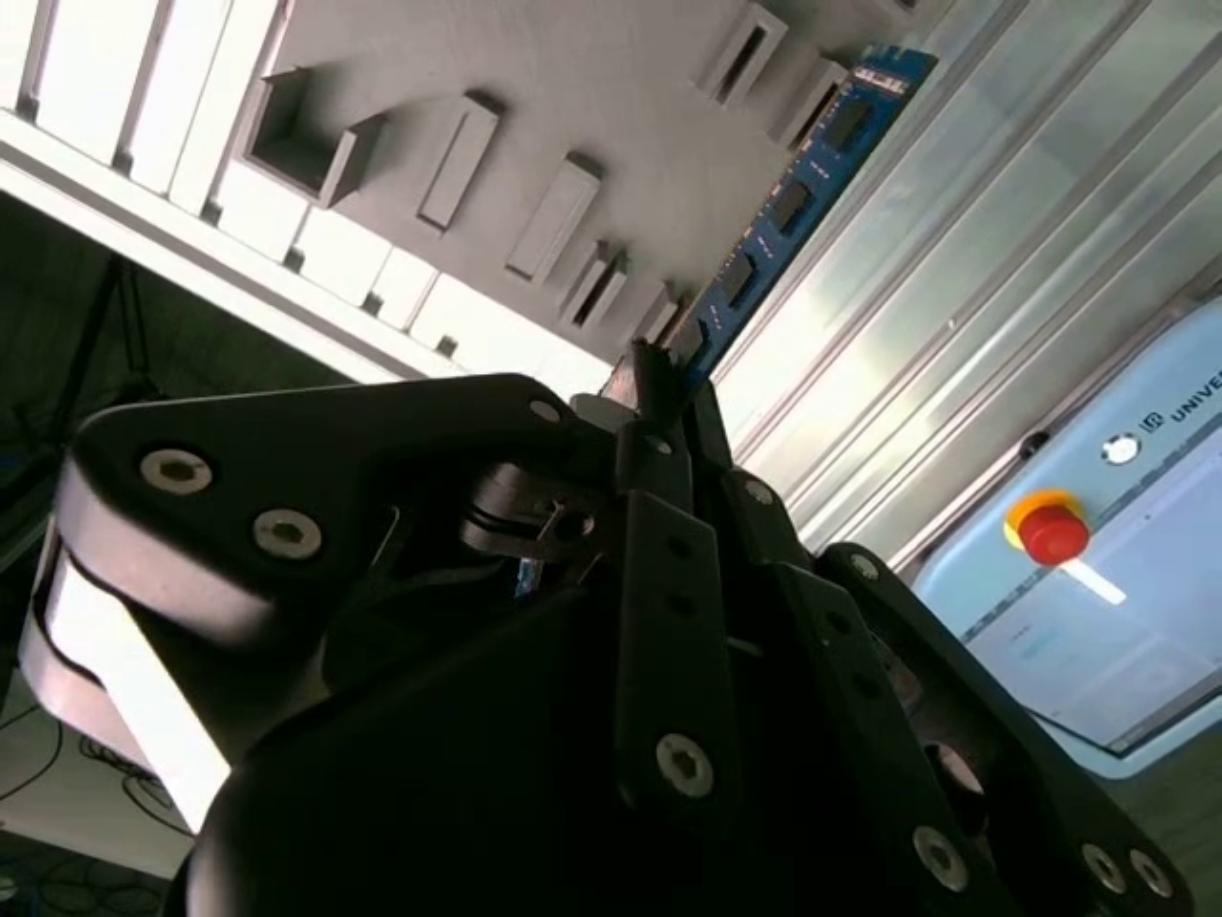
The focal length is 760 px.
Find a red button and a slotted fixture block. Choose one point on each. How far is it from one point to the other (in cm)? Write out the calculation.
Red button: pixel (1054, 535), depth ≈ 36.0 cm
Slotted fixture block: pixel (325, 172), depth ≈ 30.8 cm
Difference across the image ≈ 36.5 cm
Depth difference = 36.0 - 30.8 = 5.2 cm
Total distance = √(difference across the image² + depth difference²) = √(36.5² + 5.2²) = 36.9 cm
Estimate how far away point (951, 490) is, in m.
0.41
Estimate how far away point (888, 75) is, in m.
0.15
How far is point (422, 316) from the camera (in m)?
0.36
